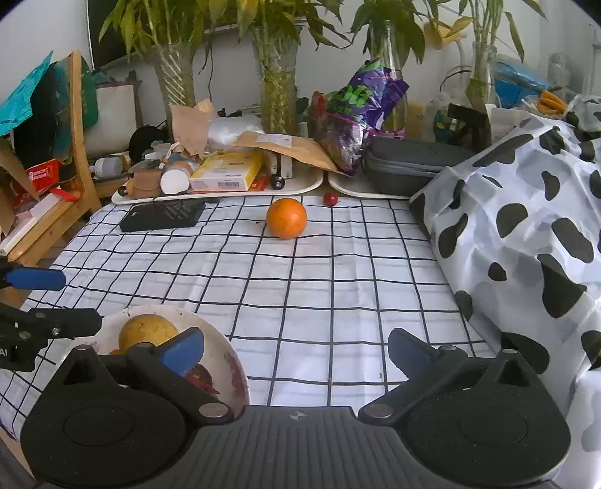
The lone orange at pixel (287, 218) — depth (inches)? The depth is 13 in.
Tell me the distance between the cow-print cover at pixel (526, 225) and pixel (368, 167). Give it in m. About 0.26 m apart.
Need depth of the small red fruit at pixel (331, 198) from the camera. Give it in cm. 42 cm.
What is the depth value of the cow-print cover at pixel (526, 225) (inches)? Close to 10 in.
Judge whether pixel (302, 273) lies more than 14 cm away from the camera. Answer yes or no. Yes
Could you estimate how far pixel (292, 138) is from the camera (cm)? That's 48 cm.
